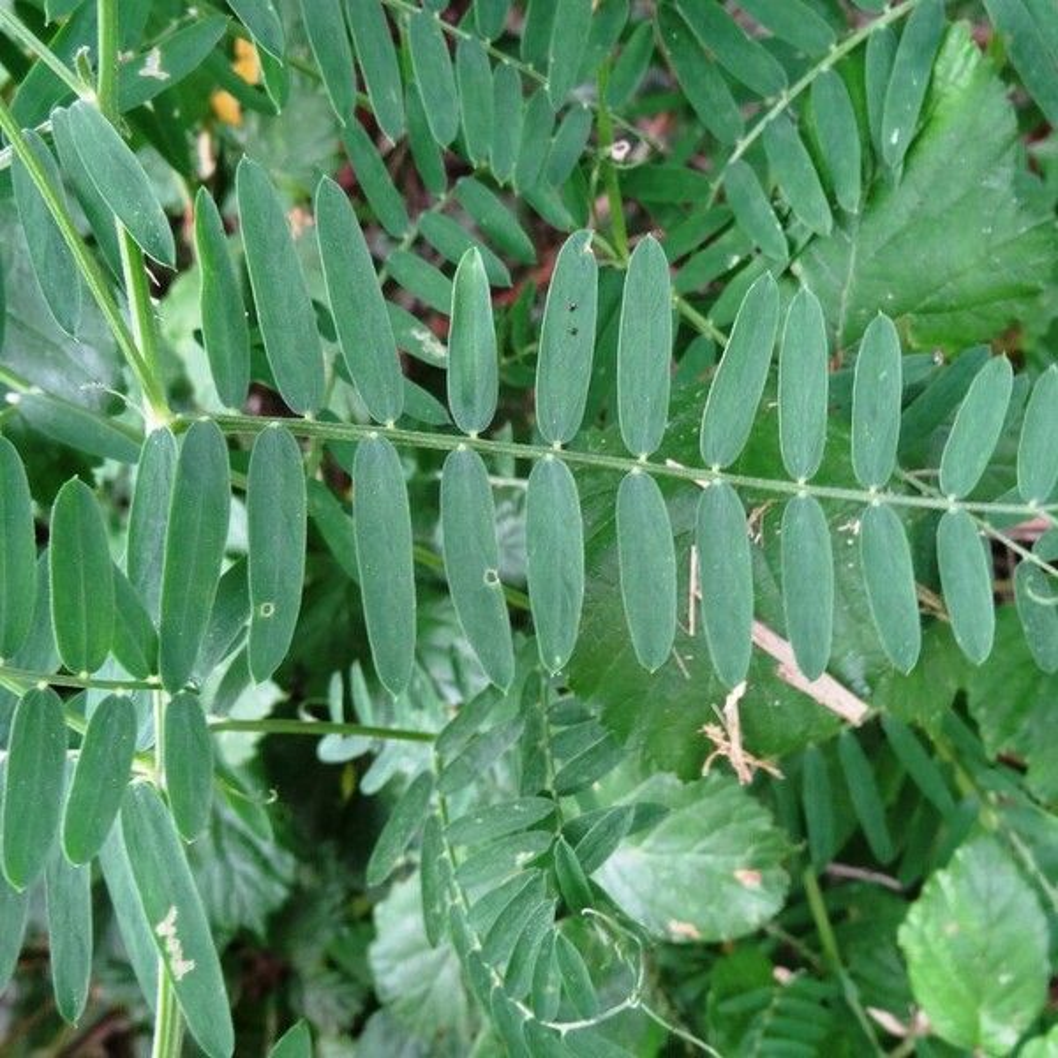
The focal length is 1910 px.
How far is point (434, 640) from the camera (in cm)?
27.9
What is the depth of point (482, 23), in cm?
22.4
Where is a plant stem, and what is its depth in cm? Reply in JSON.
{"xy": [320, 729], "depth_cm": 22.2}
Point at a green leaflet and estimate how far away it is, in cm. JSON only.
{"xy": [191, 549], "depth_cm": 17.5}
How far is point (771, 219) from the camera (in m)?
0.23
